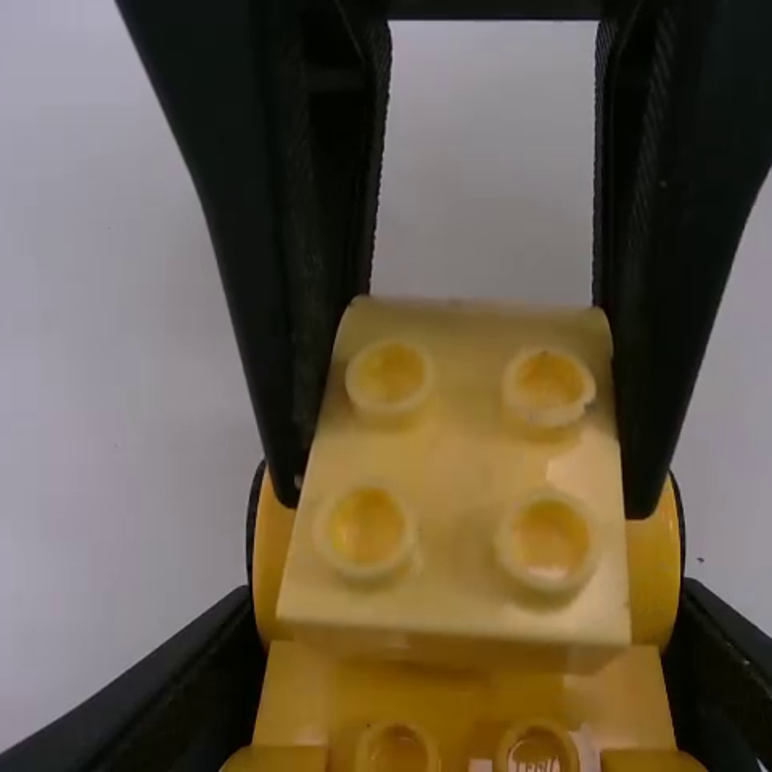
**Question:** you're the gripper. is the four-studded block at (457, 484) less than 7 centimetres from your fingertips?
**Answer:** yes

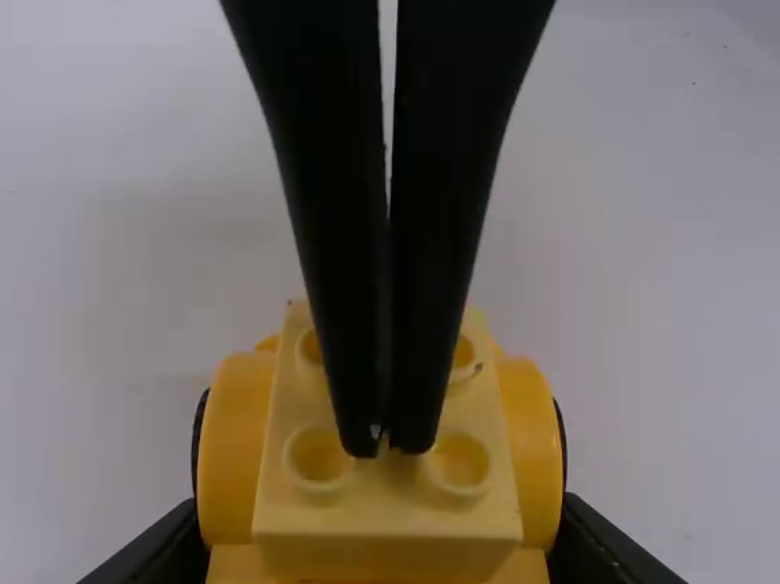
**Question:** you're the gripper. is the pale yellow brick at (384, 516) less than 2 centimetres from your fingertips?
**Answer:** no

